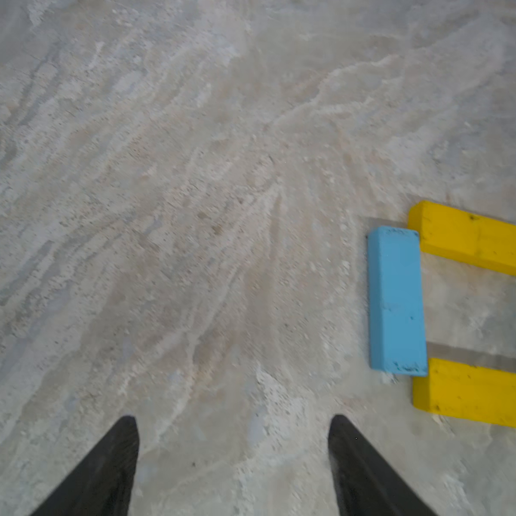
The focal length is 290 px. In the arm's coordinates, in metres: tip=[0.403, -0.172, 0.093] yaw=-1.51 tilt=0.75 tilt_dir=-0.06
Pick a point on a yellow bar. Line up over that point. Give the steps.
Yellow bar: at (465, 391)
Spot straight below the gripper: (219, 392)
Error right in the image ≈ 0.144 m
Error up in the image ≈ 0.001 m
Image right, in the arm's axes = (cos(yaw), sin(yaw)) = (cos(-1.51), sin(-1.51)) = (0.061, -0.998)
Image up, in the arm's axes = (-sin(yaw), cos(yaw)) = (0.998, 0.061)
Move = error right × image right + error up × image up = 0.144 × (0.061, -0.998) + 0.001 × (0.998, 0.061) = (0.010, -0.144) m
Target = tip + move = (0.403, -0.172) + (0.010, -0.144) = (0.413, -0.316) m
Length of the move = √(0.010² + (-0.144)²) = 0.144 m
Already lined up (within 0.02 m)? 0.144 ≥ 0.02, so no
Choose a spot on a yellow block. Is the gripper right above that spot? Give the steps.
Yellow block: at (479, 241)
Spot straight below the gripper: (219, 392)
Error right in the image ≈ 0.174 m
Error up in the image ≈ 0.090 m
Image right, in the arm's axes = (cos(yaw), sin(yaw)) = (cos(-1.51), sin(-1.51)) = (0.061, -0.998)
Image up, in the arm's axes = (-sin(yaw), cos(yaw)) = (0.998, 0.061)
Move = error right × image right + error up × image up = 0.174 × (0.061, -0.998) + 0.090 × (0.998, 0.061) = (0.100, -0.168) m
Target = tip + move = (0.403, -0.172) + (0.100, -0.168) = (0.503, -0.340) m
Length of the move = √(0.100² + (-0.168)²) = 0.196 m
Lined up (within 0.02 m)? 0.196 ≥ 0.02, so no
